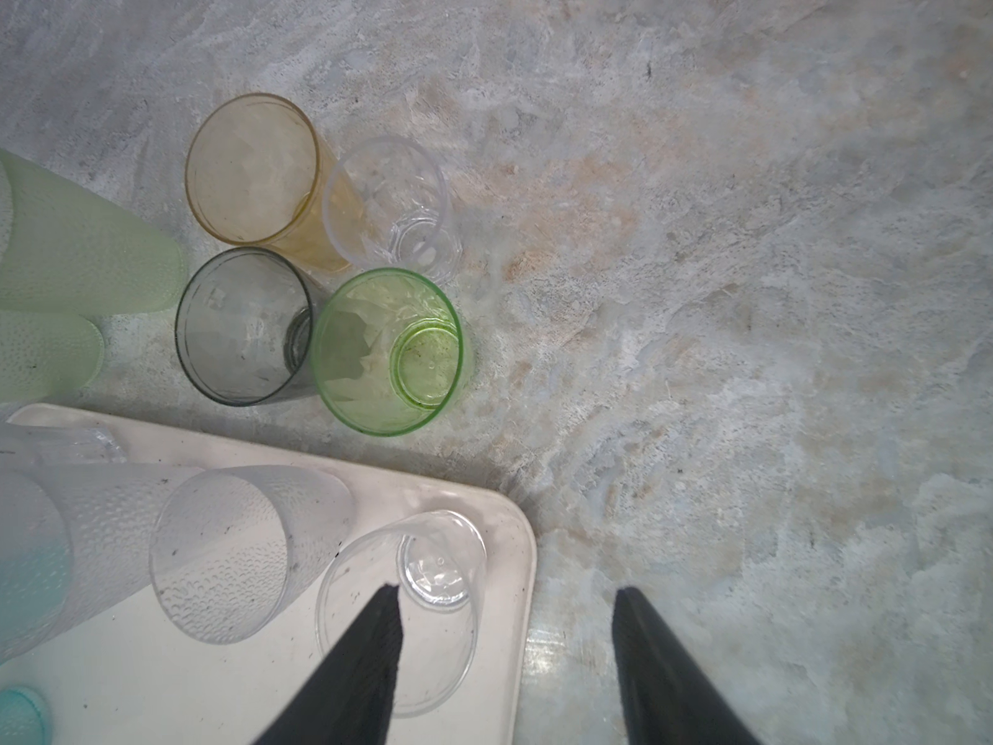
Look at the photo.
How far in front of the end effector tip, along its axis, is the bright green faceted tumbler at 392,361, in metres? 0.185
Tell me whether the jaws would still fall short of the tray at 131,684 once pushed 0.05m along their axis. Yes
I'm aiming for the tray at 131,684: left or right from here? left
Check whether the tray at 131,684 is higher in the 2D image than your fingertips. No
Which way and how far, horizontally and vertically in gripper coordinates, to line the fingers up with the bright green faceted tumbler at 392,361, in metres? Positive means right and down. (-0.072, 0.029)
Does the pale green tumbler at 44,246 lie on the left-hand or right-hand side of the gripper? left
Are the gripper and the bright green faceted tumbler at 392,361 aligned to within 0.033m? No
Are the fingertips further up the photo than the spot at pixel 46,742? Yes
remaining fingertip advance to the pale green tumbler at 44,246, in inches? 6.0
